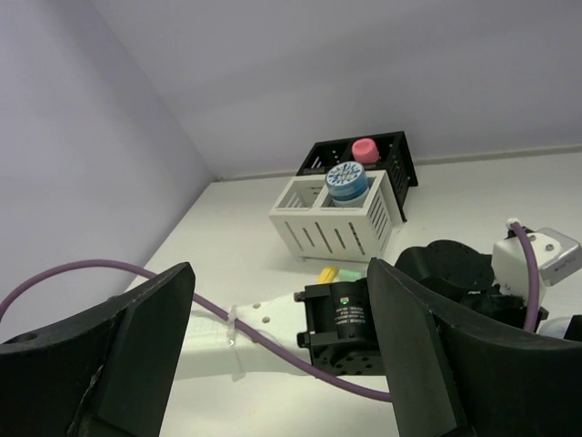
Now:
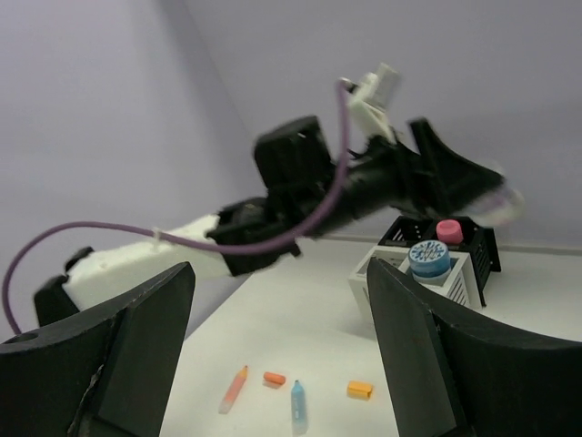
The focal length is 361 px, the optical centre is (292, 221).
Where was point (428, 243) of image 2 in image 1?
[344, 165]
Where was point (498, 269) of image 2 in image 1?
[416, 184]
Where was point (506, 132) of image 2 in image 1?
[412, 39]
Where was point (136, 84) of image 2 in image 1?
out of view
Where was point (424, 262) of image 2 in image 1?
[341, 185]
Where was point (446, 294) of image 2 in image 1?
[366, 214]
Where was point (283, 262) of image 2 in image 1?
[205, 210]
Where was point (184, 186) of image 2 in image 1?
[72, 140]
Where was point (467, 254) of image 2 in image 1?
[384, 171]
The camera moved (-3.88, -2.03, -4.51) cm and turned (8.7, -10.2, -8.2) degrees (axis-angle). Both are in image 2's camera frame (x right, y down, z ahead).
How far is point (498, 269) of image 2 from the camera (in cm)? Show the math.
In image 1: (416, 184)
Lens distortion: small
Corrected for the turn = (416, 184) rotated by (-8.7, 10.2, 8.2) degrees = (494, 263)
Disparity in y = 263 − 269 = -6 px, too small to triangulate
Depth by eye ≈ 70.4 cm
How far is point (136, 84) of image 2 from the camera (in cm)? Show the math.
In image 1: out of view, so can't triangulate
Depth by eye ≈ 86.6 cm
